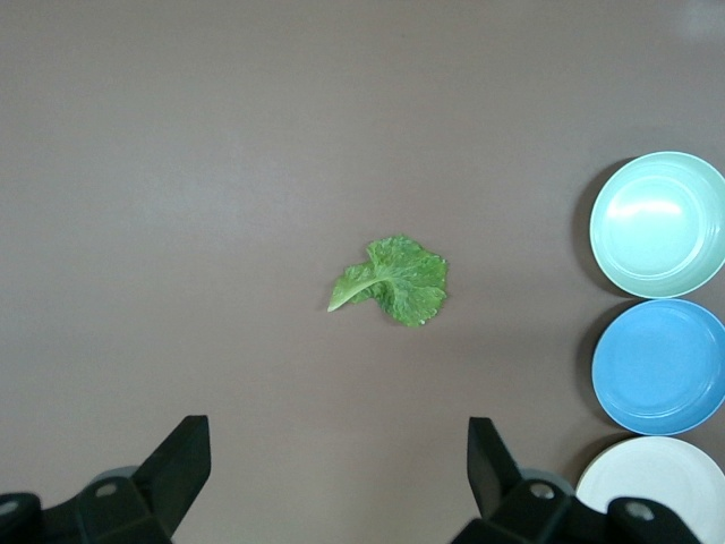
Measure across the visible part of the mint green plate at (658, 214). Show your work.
Physical size ≈ 19.7 cm
Edge pixels: (657, 152), (657, 297)
Size in the image = 297 − 152 = 145 px
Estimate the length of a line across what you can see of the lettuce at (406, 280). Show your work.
Physical size ≈ 14.1 cm
Edge pixels: (345, 269), (444, 288)
Size in the image = √((444 − 345)² + (288 − 269)²) = 101 px
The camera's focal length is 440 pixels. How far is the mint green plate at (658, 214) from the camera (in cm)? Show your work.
Distance = focal length × physical size / size in the image = 440 × 19.7 / 145 = 59.8 cm
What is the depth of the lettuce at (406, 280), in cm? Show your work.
Distance = focal length × physical size / size in the image = 440 × 14.1 / 101 = 61.4 cm
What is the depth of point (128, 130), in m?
0.608
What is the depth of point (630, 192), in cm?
60.1
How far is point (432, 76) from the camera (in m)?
0.597
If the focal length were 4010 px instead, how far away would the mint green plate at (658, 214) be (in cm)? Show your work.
Distance = focal length × physical size / size in the image = 4010 × 19.7 / 145 = 544.8 cm
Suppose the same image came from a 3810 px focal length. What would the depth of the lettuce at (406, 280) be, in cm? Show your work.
Distance = focal length × physical size / size in the image = 3810 × 14.1 / 101 = 531.9 cm
